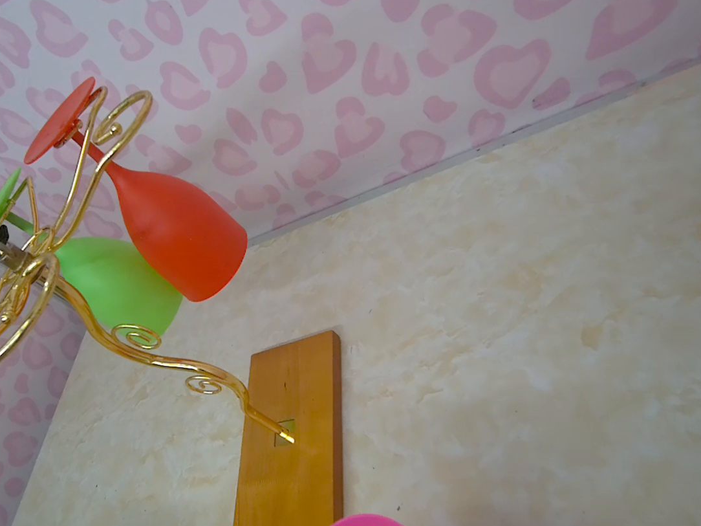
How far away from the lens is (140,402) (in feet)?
2.049

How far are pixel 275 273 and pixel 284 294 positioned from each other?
0.157 ft

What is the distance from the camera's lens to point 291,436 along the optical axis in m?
0.439

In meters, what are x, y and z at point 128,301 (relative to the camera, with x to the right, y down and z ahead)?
(-0.201, 0.032, 0.363)

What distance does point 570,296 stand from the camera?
42.0 centimetres

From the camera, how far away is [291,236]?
660 millimetres

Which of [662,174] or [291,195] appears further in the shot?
[291,195]

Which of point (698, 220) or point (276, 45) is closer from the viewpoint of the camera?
point (698, 220)

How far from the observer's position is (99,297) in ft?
1.168

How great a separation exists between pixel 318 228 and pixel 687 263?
15.73 inches

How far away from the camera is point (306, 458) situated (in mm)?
419

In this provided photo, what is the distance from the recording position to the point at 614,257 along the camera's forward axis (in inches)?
16.72

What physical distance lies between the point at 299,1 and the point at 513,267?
1.098 ft

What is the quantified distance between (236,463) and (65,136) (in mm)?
369

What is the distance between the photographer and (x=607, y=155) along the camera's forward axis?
0.486m

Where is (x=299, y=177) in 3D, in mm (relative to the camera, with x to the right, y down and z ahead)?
(-80, -114, 647)

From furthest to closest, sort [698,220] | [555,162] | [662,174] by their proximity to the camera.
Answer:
[555,162], [662,174], [698,220]

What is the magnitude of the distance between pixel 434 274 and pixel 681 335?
0.207m

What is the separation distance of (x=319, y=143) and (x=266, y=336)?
25.3 cm

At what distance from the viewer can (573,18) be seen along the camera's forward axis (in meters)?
0.495

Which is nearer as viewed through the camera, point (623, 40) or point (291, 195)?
point (623, 40)

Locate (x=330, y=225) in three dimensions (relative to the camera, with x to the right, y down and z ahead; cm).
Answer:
(-3.3, -4.7, 63.1)

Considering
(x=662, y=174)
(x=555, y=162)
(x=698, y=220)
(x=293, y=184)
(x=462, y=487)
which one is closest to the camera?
(x=462, y=487)
